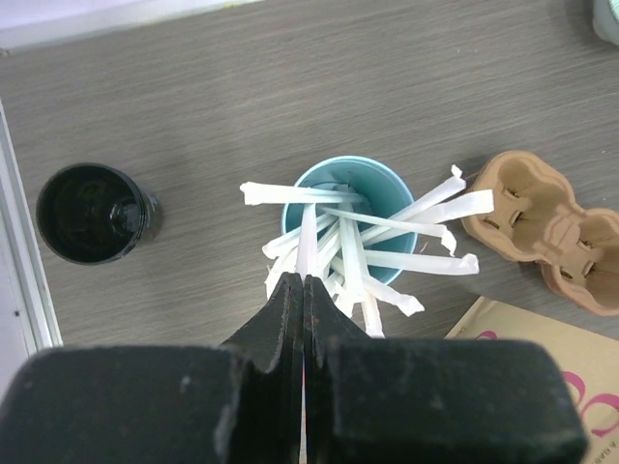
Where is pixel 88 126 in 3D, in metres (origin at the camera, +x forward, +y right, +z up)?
(0.428, -0.252, 0.123)

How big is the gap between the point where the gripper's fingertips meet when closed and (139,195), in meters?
0.24

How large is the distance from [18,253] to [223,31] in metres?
0.35

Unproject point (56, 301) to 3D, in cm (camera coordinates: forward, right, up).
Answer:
(42.5, -28.7, -7.6)

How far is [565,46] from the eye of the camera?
456 millimetres

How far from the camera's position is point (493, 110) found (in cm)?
45.2

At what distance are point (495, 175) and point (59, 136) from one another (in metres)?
0.48

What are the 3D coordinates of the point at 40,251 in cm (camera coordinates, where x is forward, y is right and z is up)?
(42.4, -30.5, -2.0)

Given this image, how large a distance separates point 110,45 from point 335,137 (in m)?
0.28

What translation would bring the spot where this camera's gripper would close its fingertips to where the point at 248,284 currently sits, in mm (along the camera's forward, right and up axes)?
(287, -68, -40)

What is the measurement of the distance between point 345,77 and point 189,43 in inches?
7.29

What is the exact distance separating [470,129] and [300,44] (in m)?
0.22

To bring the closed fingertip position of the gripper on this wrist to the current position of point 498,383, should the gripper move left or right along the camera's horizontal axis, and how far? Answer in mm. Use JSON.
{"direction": "right", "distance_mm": 19}

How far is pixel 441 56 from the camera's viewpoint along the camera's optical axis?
1.474 ft

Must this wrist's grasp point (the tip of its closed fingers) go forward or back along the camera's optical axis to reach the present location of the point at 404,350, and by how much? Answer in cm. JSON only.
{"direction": "back", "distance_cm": 11.5}

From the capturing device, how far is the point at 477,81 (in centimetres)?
45.1

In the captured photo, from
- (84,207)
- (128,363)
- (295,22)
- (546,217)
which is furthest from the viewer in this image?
(295,22)

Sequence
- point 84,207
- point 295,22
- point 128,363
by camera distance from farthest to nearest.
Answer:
point 295,22
point 84,207
point 128,363

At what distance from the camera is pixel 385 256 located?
0.980 feet

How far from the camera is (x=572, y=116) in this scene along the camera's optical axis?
0.46m

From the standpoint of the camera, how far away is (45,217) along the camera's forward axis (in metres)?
0.33

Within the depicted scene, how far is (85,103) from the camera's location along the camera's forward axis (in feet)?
1.40

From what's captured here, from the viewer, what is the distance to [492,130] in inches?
17.80

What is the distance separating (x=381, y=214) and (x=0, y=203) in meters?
0.44

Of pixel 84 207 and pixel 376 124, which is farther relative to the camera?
pixel 376 124

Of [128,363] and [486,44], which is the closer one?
[128,363]

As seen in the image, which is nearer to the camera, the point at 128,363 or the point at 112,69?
the point at 128,363
